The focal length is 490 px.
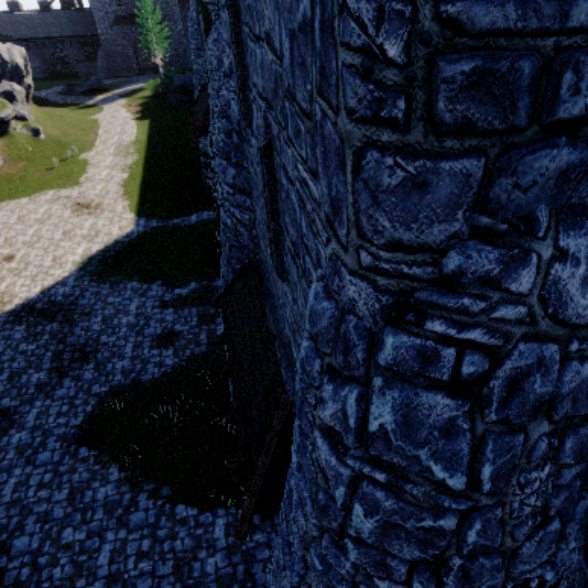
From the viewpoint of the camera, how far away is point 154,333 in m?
19.6

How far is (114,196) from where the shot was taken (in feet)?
101

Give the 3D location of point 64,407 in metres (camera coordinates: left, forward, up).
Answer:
(7.44, 16.43, -3.79)

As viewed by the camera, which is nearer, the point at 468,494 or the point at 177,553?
the point at 468,494

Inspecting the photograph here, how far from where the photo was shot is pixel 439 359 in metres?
2.79

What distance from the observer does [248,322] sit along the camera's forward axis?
9.68m

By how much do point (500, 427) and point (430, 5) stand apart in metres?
2.24

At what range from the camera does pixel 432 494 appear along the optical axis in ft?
9.53

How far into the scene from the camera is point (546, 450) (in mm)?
2915

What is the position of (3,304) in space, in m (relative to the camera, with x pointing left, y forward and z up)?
(11.95, 21.36, -0.53)

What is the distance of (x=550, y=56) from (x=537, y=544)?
3.26m

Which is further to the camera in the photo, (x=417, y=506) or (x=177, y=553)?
(x=177, y=553)

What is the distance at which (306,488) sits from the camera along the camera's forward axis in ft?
14.4

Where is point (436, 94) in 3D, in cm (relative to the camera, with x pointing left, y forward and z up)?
(-66, 224, 91)

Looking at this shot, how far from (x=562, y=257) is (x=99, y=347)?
1877 centimetres

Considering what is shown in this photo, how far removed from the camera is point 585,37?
2190 mm

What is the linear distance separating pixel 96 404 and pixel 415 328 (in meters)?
15.7

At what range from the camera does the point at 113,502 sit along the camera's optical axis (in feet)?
43.5

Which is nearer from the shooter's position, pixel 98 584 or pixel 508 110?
pixel 508 110

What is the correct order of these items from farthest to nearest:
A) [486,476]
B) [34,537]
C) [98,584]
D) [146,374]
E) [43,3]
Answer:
[43,3]
[146,374]
[34,537]
[98,584]
[486,476]

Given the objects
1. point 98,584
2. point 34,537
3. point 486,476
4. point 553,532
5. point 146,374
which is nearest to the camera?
point 486,476

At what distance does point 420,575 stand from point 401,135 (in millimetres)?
2987

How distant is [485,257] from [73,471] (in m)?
14.7
